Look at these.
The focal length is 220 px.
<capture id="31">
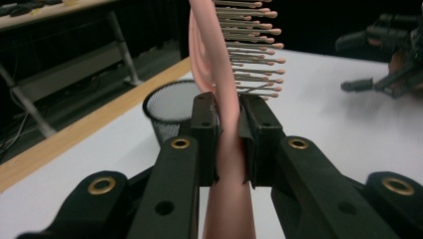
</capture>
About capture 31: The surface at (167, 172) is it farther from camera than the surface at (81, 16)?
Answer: nope
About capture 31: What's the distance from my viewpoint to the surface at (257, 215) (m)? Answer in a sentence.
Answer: By my estimate, the surface at (257, 215) is 0.239 m from the camera.
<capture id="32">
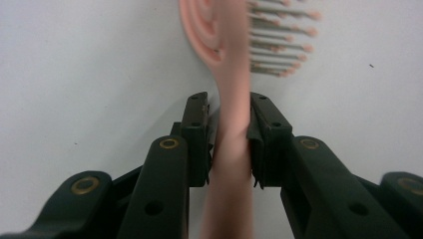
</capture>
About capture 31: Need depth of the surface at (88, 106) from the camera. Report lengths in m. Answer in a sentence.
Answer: The depth of the surface at (88, 106) is 1.763 m.
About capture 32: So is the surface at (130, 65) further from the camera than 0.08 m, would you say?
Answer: yep
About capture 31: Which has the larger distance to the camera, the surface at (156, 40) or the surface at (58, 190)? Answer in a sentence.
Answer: Checking the surface at (156, 40) against the surface at (58, 190), the farther from the camera turns out to be the surface at (156, 40).
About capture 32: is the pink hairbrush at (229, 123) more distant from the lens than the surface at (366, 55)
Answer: nope
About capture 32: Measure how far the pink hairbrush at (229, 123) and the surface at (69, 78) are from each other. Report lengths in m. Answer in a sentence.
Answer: The real-world distance between the pink hairbrush at (229, 123) and the surface at (69, 78) is approximately 0.087 m.
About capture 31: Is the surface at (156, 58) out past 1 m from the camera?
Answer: yep
